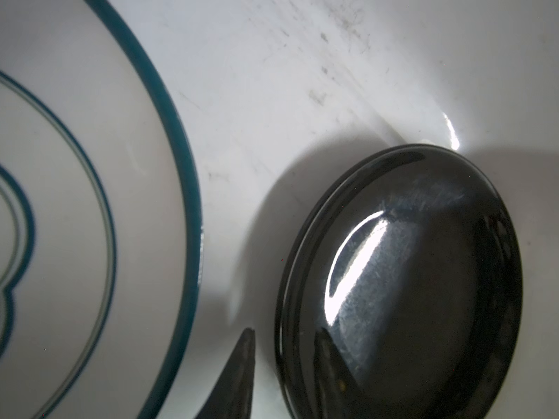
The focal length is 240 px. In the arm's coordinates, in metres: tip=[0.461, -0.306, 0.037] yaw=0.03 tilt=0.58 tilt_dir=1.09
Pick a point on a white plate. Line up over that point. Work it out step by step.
White plate: pixel (77, 214)
Spot straight below the gripper: (282, 340)
Error right in the image ≈ -0.068 m
Error up in the image ≈ 0.047 m
Image right, in the arm's axes = (cos(yaw), sin(yaw)) = (cos(0.03), sin(0.03)) = (1.000, 0.030)
Image up, in the arm's axes = (-sin(yaw), cos(yaw)) = (-0.030, 1.000)
Move = error right · image right + error up · image up = -0.068 · (1.000, 0.030) + 0.047 · (-0.030, 1.000) = (-0.069, 0.045) m
New position = tip + move = (0.461, -0.306) + (-0.069, 0.045) = (0.392, -0.261) m
Length of the move = √((-0.069)² + 0.045²) = 0.082 m
Lined up before the move (within 0.02 m)? 0.082 ≥ 0.02, so no
